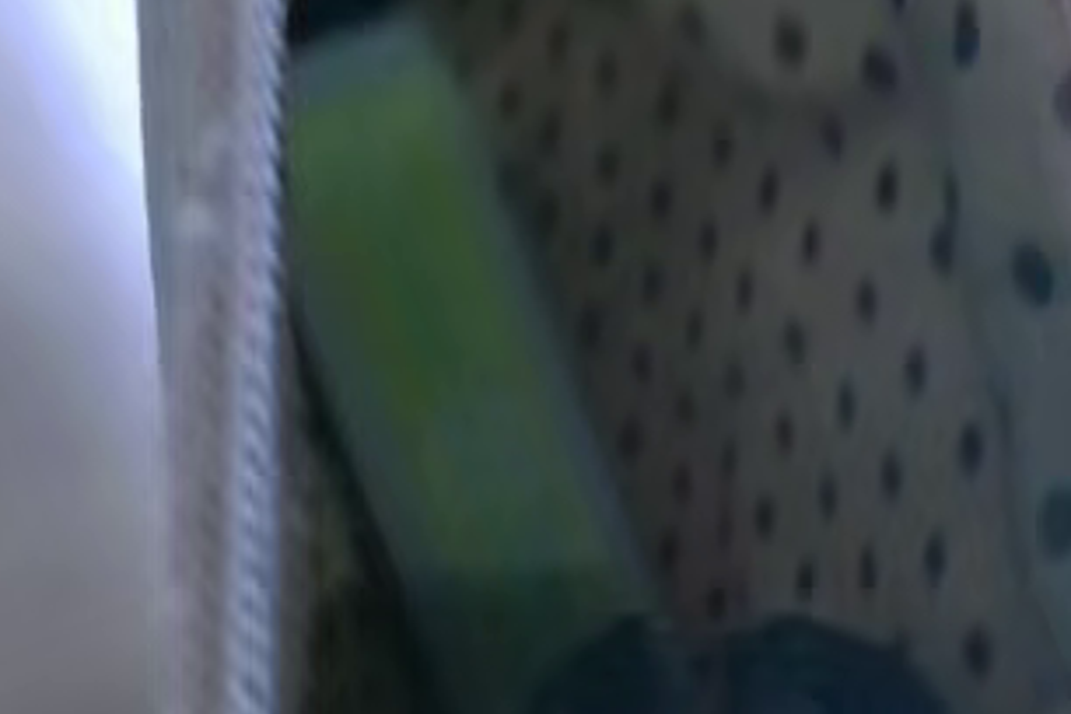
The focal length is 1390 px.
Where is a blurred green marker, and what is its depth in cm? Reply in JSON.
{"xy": [446, 393], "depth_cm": 11.0}
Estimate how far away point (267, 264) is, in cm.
6.5
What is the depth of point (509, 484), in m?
0.11
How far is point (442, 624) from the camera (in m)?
0.11
